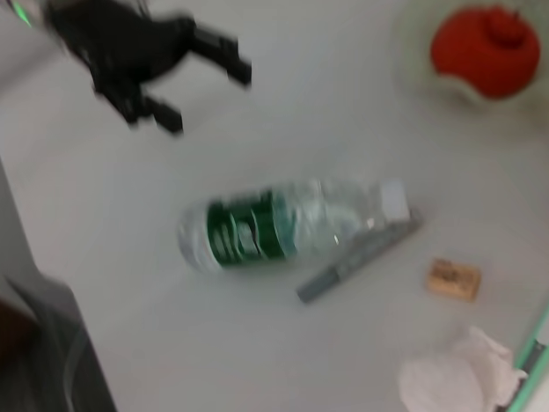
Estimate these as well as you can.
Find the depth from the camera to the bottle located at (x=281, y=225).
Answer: About 0.380 metres.
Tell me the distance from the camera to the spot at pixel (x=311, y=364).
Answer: About 0.371 metres.
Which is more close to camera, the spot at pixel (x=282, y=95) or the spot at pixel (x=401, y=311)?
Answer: The spot at pixel (x=401, y=311).
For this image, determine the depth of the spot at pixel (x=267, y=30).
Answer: About 0.638 metres.
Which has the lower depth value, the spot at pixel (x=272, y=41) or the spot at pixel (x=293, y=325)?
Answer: The spot at pixel (x=293, y=325).
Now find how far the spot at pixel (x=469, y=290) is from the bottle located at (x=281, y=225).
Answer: About 0.134 metres.
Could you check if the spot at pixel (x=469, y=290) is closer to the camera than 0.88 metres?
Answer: Yes.
